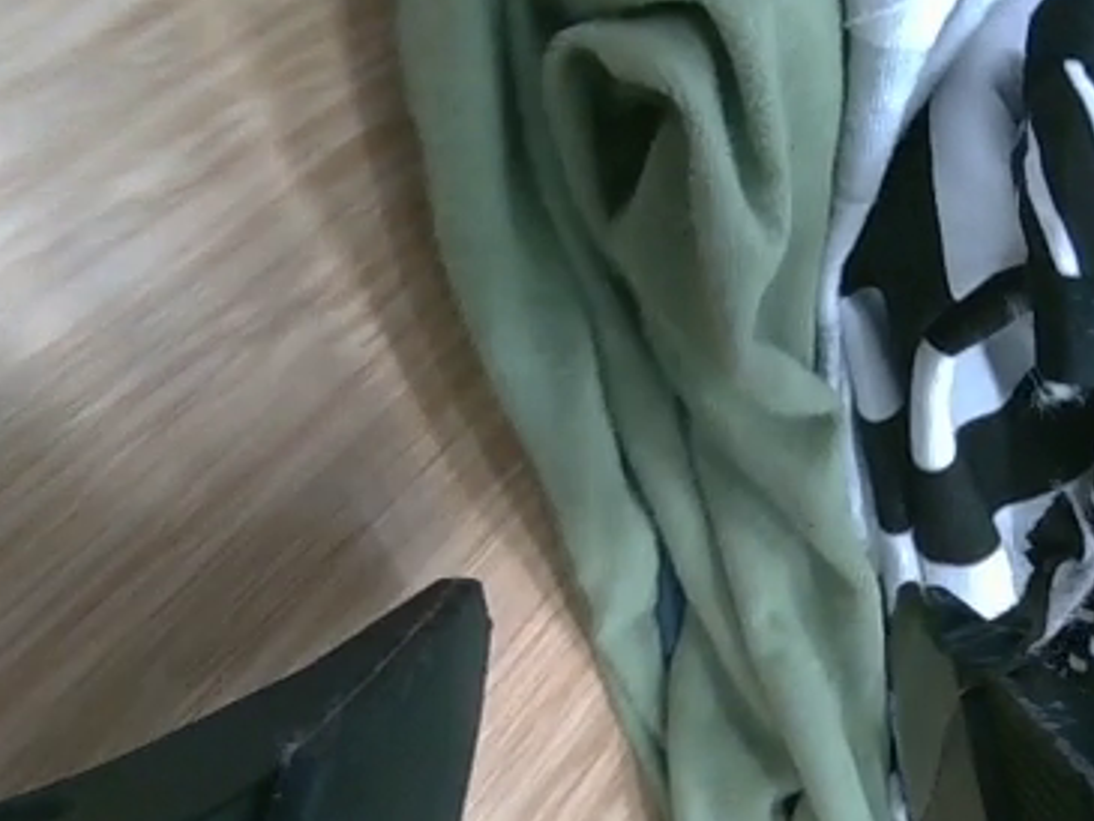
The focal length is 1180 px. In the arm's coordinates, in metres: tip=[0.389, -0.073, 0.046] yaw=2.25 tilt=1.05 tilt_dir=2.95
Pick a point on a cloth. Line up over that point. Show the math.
Cloth: at (624, 28)
Spot straight below the gripper: (493, 561)
Gap right in the image ≈ -0.015 m, ignoring height (the point only appears right of the landing spot because of the viewpoint)
Gap up in the image ≈ 0.069 m
Image right, in the arm's axes = (cos(yaw), sin(yaw)) = (cos(2.25), sin(2.25)) = (-0.628, 0.778)
Image up, in the arm's axes = (-sin(yaw), cos(yaw)) = (-0.778, -0.628)
Move = gap right · image right + gap up · image up = -0.015 · (-0.628, 0.778) + 0.069 · (-0.778, -0.628) = (-0.044, -0.055) m
Target = tip + move = (0.389, -0.073) + (-0.044, -0.055) = (0.345, -0.128) m
Distance to move = √((-0.044)² + (-0.055)²) = 0.070 m
Lined up before moving (within 0.02 m)? 0.070 ≥ 0.02, so no
